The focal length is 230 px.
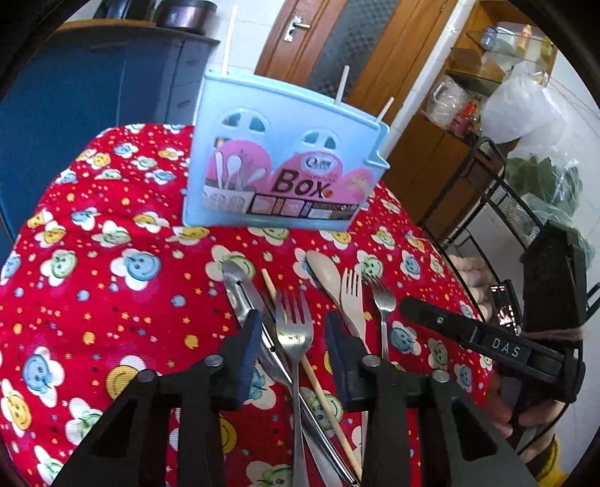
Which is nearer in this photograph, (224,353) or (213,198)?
(224,353)

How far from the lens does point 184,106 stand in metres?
0.922

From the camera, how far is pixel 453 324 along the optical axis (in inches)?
5.14

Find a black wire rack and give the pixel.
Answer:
(503, 209)

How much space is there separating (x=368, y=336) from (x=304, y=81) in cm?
135.2

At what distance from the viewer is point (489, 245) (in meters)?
0.514

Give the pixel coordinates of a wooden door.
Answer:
(337,38)

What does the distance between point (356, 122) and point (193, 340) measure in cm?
20.1

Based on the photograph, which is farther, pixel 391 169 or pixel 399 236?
pixel 391 169

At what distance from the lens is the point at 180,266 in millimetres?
155

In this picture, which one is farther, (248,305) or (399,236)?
(399,236)

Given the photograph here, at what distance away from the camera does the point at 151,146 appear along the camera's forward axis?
270 millimetres

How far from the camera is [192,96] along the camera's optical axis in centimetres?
96.3

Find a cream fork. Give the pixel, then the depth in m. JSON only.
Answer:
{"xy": [350, 295], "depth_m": 0.199}

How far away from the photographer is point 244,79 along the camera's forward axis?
4.60 inches

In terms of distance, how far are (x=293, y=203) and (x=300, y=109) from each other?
88 millimetres

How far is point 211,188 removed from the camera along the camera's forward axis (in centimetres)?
17.4

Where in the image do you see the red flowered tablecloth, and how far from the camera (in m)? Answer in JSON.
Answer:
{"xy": [112, 284], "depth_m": 0.123}

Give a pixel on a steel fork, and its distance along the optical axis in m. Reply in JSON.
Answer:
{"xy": [294, 330], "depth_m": 0.141}

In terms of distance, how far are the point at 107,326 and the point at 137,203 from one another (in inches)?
5.49

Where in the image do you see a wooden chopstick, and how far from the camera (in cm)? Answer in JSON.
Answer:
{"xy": [311, 378], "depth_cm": 13.9}

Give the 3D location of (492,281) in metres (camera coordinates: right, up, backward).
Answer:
(0.527, -0.065, -0.453)

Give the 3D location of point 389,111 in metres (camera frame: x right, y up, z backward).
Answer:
(0.574, 0.886, -1.125)
